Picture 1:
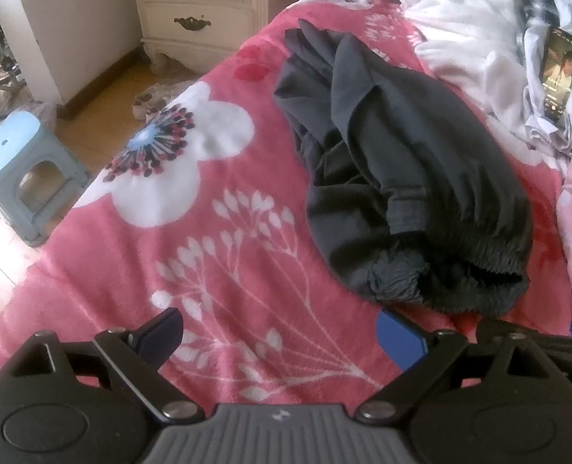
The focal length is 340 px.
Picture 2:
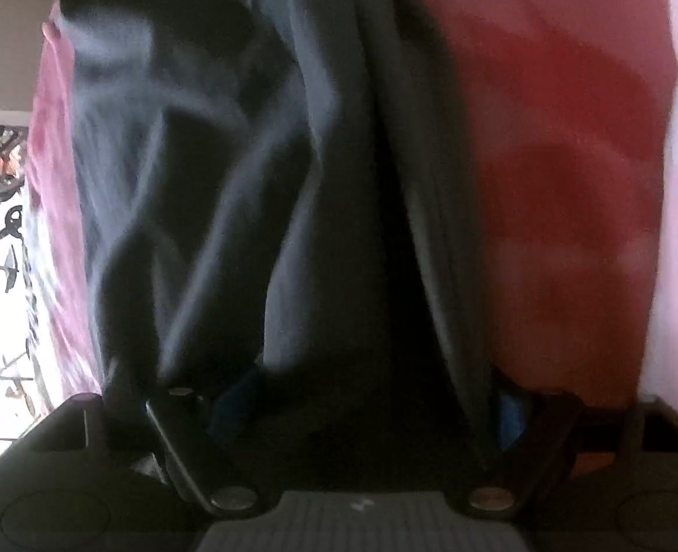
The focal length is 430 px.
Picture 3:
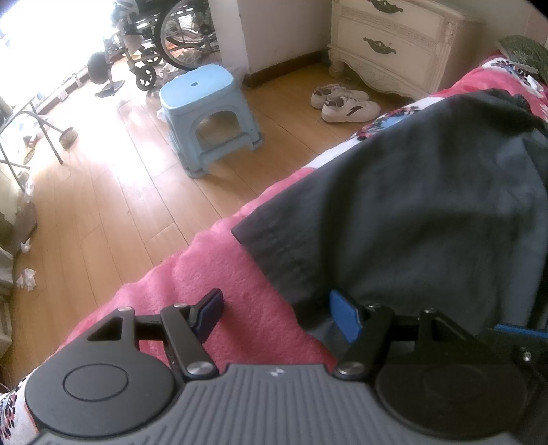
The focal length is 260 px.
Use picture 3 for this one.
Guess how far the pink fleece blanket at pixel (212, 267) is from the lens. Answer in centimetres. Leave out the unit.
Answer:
18.4
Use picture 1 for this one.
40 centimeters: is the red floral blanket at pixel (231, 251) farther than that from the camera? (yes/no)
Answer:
No.
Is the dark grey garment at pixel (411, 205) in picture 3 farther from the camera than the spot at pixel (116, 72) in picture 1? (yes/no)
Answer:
No.
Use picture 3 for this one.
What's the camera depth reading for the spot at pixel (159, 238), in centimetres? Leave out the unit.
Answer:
77.6
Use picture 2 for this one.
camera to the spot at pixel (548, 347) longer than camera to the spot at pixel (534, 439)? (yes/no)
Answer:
Yes.
